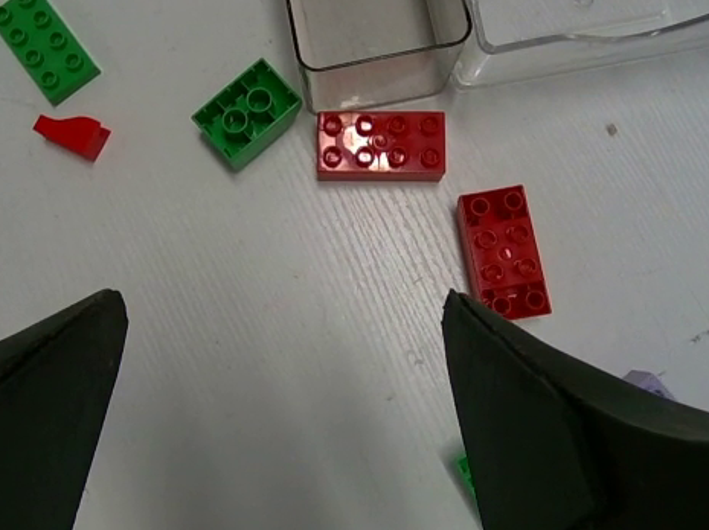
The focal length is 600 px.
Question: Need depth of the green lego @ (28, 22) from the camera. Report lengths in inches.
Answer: About 13.0 in

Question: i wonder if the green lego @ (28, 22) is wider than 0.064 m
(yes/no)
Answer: No

